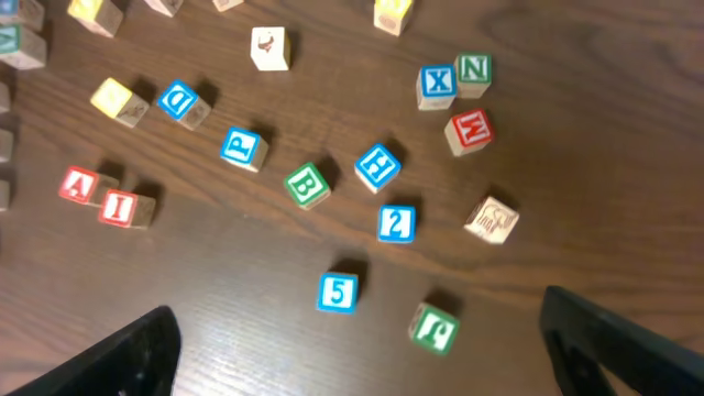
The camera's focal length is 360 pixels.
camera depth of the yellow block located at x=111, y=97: 33cm
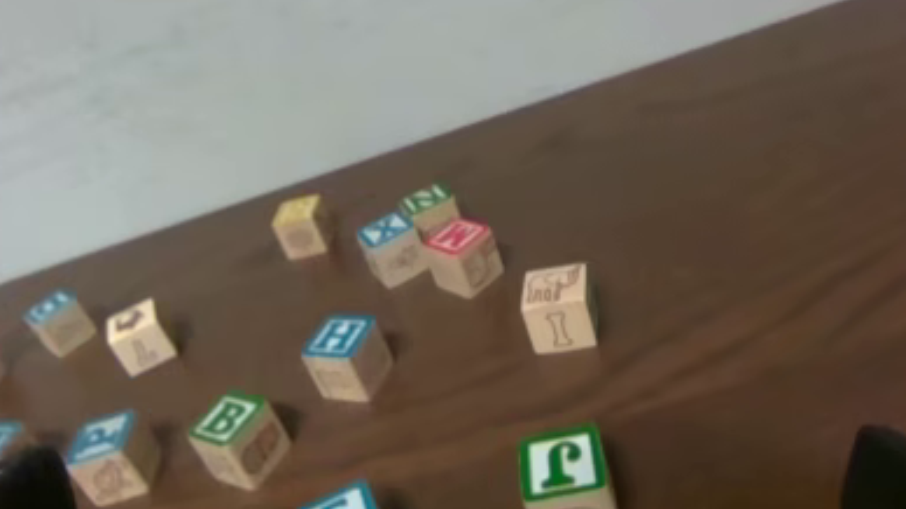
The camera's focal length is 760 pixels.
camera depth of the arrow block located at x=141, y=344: 45cm
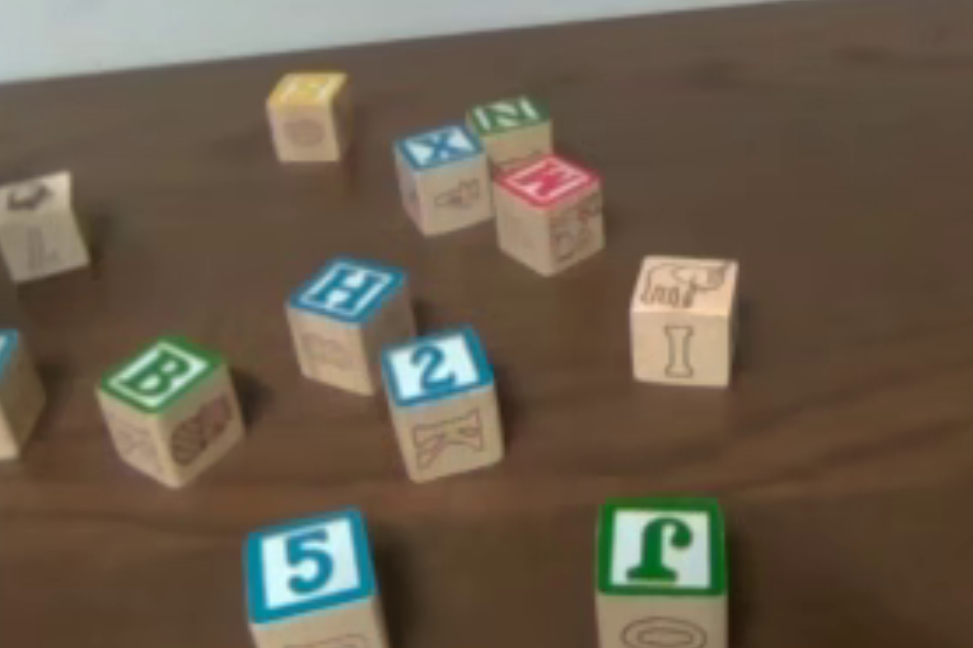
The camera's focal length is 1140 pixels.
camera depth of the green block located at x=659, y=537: 27cm
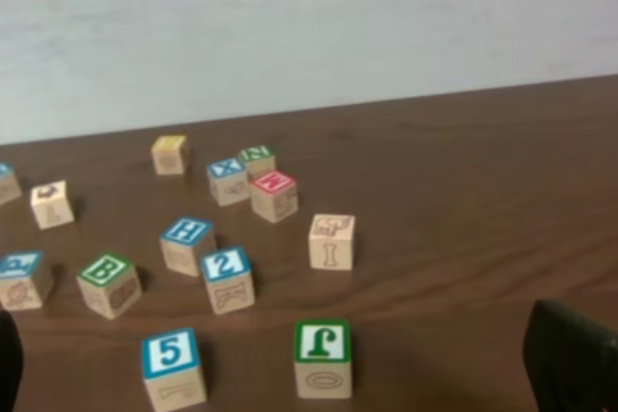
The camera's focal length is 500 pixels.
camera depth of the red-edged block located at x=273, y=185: 42cm
